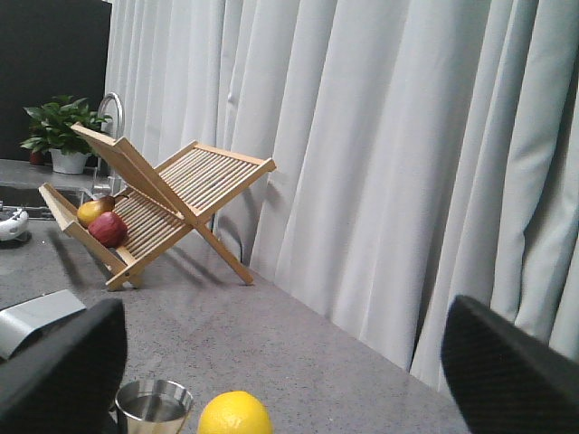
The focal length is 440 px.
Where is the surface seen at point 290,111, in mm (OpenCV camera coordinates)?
(-4, -205, 950)

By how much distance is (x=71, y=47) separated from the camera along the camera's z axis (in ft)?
6.800

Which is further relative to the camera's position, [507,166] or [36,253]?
[36,253]

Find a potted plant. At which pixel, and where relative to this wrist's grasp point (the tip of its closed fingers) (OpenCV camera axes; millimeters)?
[59,136], offset (-1003, -338, 1802)

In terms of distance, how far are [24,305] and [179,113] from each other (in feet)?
3.974

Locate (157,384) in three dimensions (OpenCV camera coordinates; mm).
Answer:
(-88, 116, 291)

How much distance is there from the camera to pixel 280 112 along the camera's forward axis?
981 mm

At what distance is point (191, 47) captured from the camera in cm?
135.7

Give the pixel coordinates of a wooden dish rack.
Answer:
(155, 203)

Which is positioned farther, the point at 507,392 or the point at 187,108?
the point at 187,108

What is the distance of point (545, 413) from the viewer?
76 mm

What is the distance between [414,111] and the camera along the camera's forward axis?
688 millimetres

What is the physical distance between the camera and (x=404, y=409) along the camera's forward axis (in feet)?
1.898

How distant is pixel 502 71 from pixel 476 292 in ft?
0.946

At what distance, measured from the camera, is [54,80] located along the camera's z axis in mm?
2071

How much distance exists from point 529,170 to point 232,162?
2.110ft

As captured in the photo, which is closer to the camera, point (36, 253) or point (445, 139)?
point (445, 139)

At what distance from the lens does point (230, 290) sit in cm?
89.9

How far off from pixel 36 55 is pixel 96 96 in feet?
0.957
